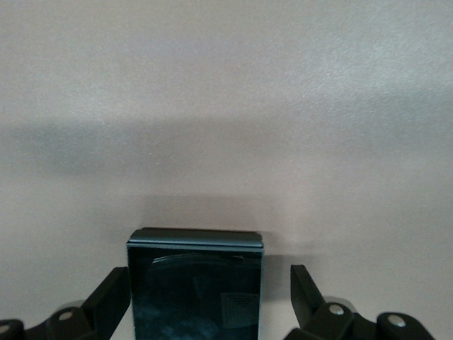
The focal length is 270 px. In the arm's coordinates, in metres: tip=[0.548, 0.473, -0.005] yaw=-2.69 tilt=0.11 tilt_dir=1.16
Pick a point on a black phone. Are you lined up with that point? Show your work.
Black phone: pixel (196, 290)
Where the gripper would land: (210, 270)
Error right in the picture ≈ -0.005 m
Error up in the picture ≈ -0.001 m
Picture right, in the arm's axes = (cos(yaw), sin(yaw)) = (cos(-2.69), sin(-2.69)) = (-0.900, -0.436)
Picture up, in the arm's axes = (-sin(yaw), cos(yaw)) = (0.436, -0.900)
Move = error right × picture right + error up × picture up = -0.005 × (-0.900, -0.436) + (-0.001) × (0.436, -0.900) = (0.004, 0.003) m
Goal = tip + move = (0.548, 0.473) + (0.004, 0.003) = (0.552, 0.476) m
Distance to move = √(0.004² + 0.003²) = 0.005 m
Lined up (within 0.02 m)? 0.005 < 0.02, so yes
